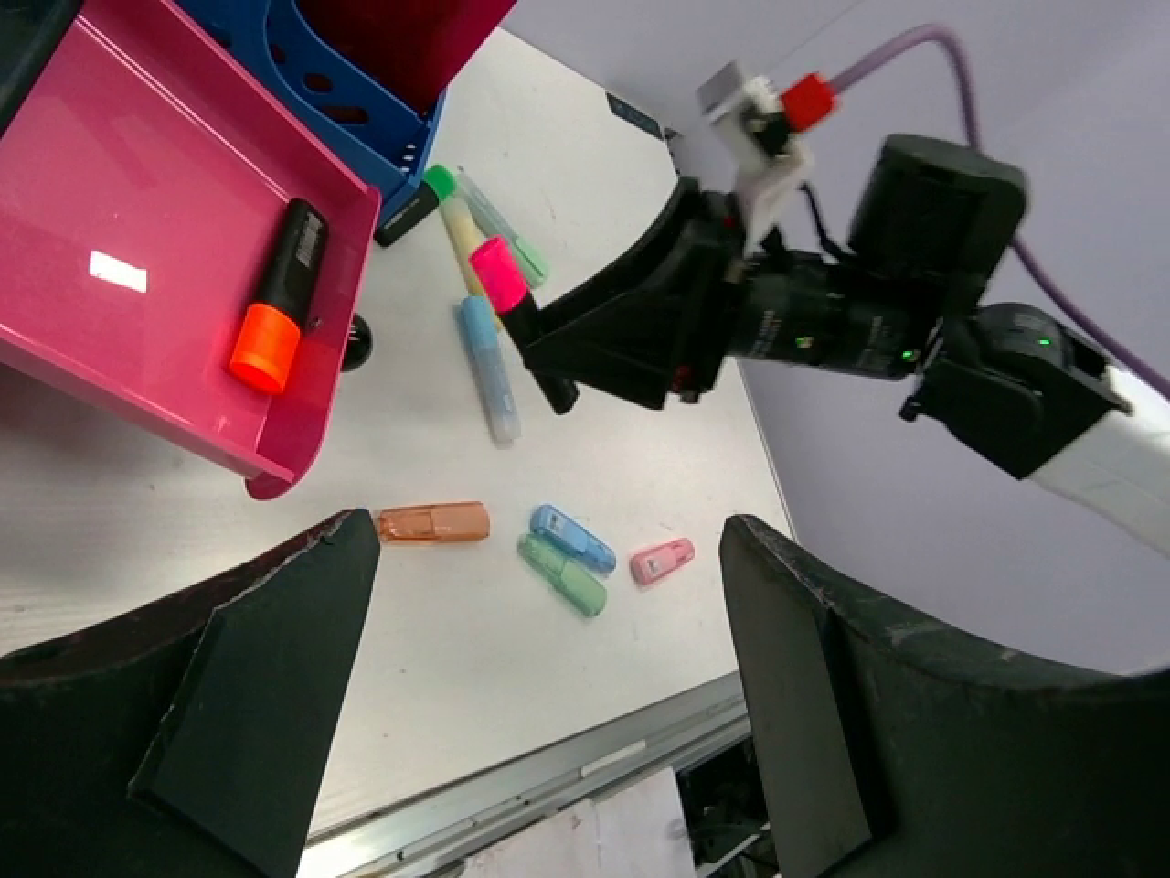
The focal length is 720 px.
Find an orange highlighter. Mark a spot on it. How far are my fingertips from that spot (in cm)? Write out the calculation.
Where the fingertips would meet: at (545, 527), depth ≈ 14.9 cm
Orange highlighter: at (265, 342), depth ≈ 31.0 cm
Forward = object depth − fingertip depth = 31.0 − 14.9 = 16.1 cm
Right of the fingertips ≈ -12.7 cm
Down from the fingertips ≈ -6.1 cm
Total distance = √(forward² + right² + down²) = √(16.1² + (-12.7)² + (-6.1)²) = 21.4 cm
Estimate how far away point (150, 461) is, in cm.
37.4
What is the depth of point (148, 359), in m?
0.276
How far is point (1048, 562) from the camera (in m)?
0.723
